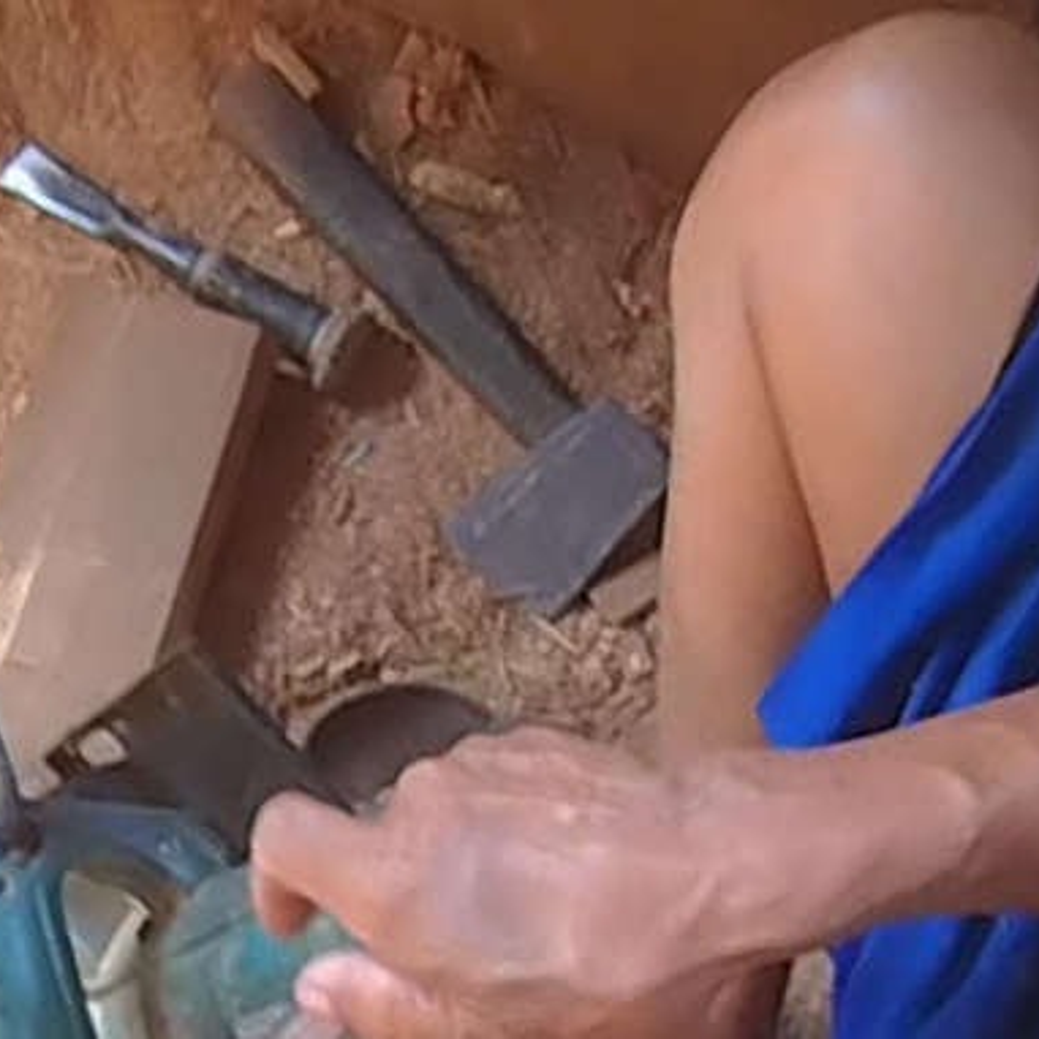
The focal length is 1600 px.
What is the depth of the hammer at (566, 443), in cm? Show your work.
Edge pixels: (214, 95), (658, 517)
Actual span across the line of sight ≈ 32.3 cm
Span in the image = √((658 − 214)² + (517 − 95)²) = 613 px
Depth = focal length × actual span / span in the image = 1600 × 32.3 / 613 = 84.3 cm
